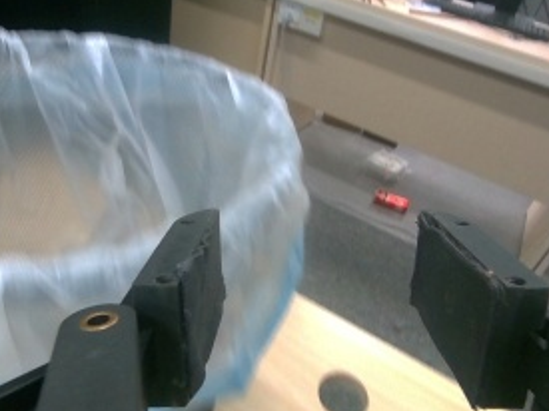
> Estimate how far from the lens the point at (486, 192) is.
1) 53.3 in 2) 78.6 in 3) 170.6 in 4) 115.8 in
2) 78.6 in
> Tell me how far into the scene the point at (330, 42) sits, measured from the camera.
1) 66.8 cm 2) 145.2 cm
2) 145.2 cm
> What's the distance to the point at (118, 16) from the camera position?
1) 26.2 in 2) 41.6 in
2) 41.6 in
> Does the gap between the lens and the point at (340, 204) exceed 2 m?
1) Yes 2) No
2) No
